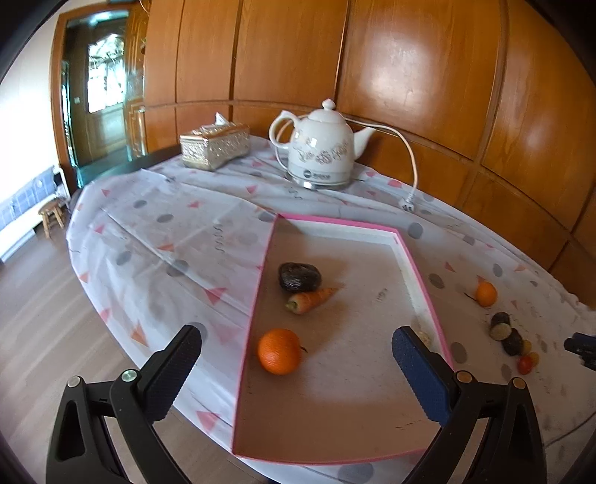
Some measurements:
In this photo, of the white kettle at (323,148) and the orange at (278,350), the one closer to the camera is the orange.
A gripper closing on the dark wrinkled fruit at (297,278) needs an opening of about 4 centimetres.
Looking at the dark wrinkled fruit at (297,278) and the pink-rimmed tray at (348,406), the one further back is the dark wrinkled fruit.
